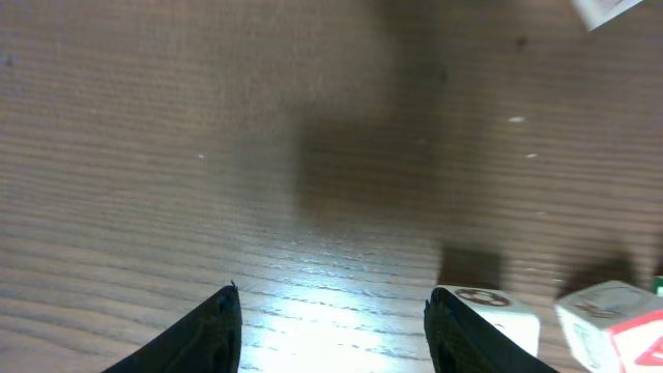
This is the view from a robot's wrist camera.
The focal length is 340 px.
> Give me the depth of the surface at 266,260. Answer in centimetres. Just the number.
15.4
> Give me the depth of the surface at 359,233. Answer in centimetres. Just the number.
15.3
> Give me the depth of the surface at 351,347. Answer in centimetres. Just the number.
15.4
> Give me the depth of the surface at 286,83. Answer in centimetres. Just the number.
15.3
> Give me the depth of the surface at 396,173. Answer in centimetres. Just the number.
15.3
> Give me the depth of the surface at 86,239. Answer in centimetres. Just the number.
15.6
